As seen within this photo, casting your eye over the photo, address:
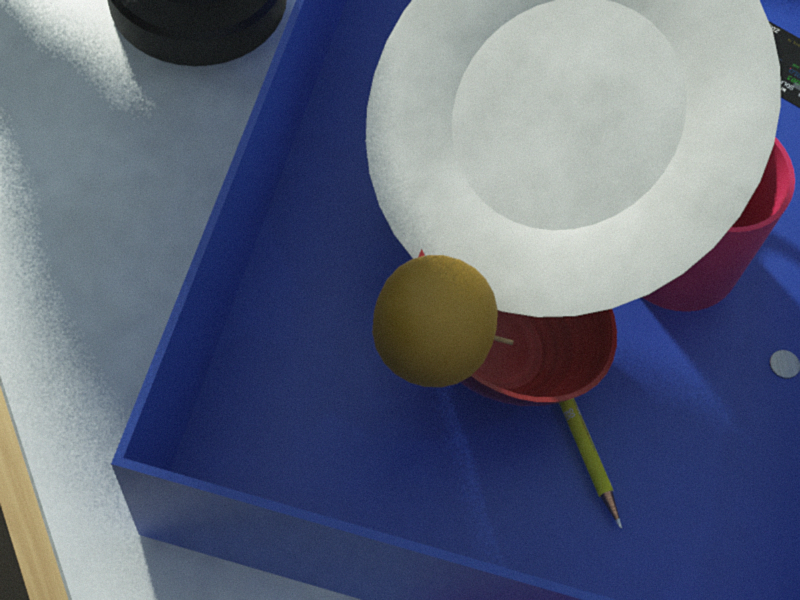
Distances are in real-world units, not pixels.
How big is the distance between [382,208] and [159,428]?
181mm

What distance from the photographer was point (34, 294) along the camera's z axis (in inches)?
30.45

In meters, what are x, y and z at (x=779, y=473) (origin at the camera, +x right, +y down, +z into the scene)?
(0.225, 0.103, 0.753)

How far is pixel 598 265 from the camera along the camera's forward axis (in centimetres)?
68.4

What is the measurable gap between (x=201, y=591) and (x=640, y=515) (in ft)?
0.83

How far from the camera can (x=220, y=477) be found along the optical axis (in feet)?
2.38

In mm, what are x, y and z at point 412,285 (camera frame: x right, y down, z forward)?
(6, -7, 631)

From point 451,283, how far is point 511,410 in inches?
6.05

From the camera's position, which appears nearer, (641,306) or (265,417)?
(265,417)

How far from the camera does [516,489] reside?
28.99 inches

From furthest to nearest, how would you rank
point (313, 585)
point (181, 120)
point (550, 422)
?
point (181, 120), point (550, 422), point (313, 585)

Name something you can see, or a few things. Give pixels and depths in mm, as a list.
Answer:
- coin (784, 364): 783 mm

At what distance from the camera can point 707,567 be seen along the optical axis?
724 millimetres

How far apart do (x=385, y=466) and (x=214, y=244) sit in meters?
0.17

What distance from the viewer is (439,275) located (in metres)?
0.63

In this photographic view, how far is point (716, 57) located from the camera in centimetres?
67.9

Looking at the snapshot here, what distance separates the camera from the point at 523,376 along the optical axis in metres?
0.75

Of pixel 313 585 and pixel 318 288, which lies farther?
pixel 318 288
